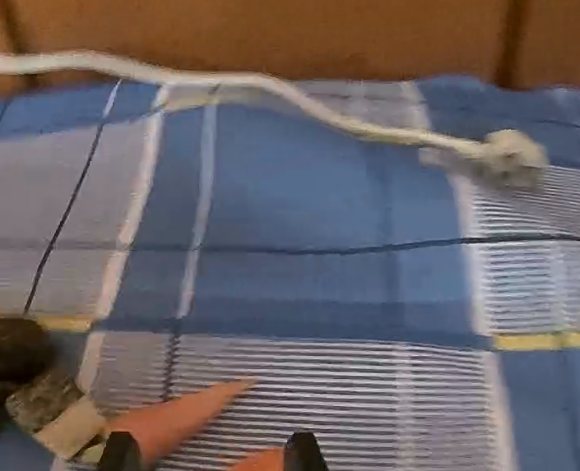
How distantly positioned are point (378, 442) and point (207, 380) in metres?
0.072

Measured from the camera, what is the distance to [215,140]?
286 mm

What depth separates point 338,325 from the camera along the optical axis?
21.5cm

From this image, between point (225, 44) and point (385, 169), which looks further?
point (225, 44)

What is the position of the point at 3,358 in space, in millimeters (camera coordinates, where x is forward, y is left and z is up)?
(168, 110, -45)

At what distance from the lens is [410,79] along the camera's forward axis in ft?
1.241

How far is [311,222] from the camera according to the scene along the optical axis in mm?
251

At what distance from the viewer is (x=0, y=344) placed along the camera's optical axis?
0.560 feet

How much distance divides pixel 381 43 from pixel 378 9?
2.7 cm

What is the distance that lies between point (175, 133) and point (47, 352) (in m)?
0.162

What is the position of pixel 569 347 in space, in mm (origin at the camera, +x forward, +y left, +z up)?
(201, -129, -45)

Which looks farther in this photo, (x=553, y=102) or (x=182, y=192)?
(x=553, y=102)

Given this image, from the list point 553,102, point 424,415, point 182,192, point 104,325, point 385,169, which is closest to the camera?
point 424,415

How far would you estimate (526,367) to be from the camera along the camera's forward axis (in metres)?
0.199

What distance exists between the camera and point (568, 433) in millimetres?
177

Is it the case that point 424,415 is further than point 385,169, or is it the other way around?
point 385,169

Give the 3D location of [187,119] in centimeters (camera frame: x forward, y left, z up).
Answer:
(29.9, 6.1, 7.2)

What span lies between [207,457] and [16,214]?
18.7 centimetres

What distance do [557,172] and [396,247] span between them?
145mm

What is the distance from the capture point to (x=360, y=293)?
0.742 ft

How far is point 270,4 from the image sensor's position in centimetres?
34.0

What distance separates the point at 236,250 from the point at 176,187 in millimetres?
59

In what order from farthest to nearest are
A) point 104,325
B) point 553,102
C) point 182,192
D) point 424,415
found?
point 553,102 → point 182,192 → point 104,325 → point 424,415
